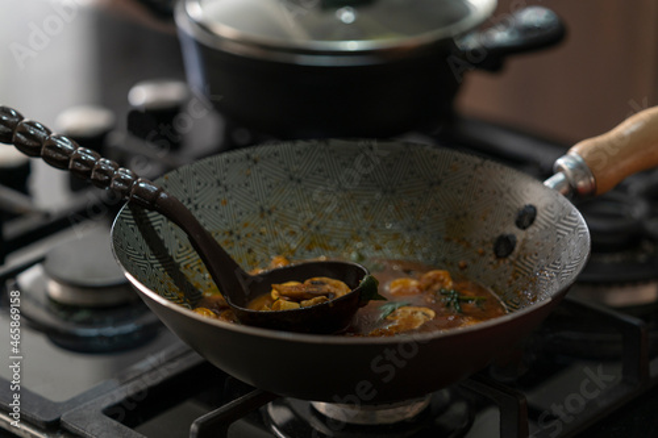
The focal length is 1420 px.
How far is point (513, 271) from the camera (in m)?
0.851
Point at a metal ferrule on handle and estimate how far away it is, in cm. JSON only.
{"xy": [571, 176], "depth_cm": 81.3}
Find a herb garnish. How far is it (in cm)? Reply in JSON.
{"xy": [458, 299], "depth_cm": 84.0}
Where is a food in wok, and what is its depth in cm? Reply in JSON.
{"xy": [386, 315], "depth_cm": 80.8}
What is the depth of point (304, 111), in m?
0.964
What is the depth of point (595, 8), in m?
1.414
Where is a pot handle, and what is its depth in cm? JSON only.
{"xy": [511, 37], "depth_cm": 99.2}
